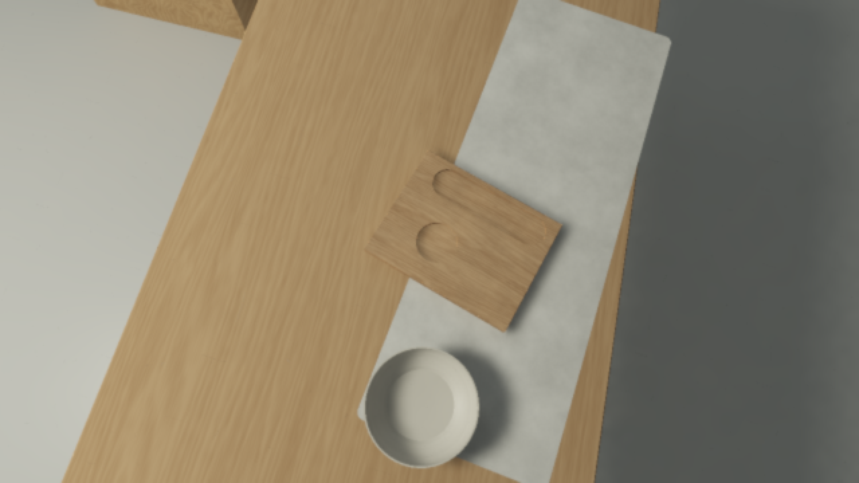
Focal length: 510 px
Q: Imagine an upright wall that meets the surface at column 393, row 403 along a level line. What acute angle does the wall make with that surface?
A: 89 deg
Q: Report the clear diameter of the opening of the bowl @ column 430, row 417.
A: 0.122 m
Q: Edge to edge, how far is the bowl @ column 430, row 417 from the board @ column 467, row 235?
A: 0.061 m
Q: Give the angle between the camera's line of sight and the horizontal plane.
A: 74 deg
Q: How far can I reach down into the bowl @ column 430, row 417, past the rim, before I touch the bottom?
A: 0.031 m
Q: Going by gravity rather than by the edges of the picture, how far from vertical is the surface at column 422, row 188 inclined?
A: 90 deg
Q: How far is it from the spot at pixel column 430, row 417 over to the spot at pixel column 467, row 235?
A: 0.219 m
